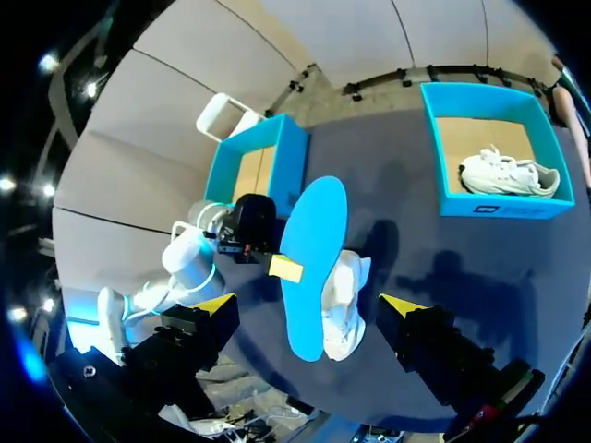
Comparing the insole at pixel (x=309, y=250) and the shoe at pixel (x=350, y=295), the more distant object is the shoe.
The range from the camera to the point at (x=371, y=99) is 1.392 m.
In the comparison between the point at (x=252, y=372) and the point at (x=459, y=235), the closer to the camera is the point at (x=459, y=235).
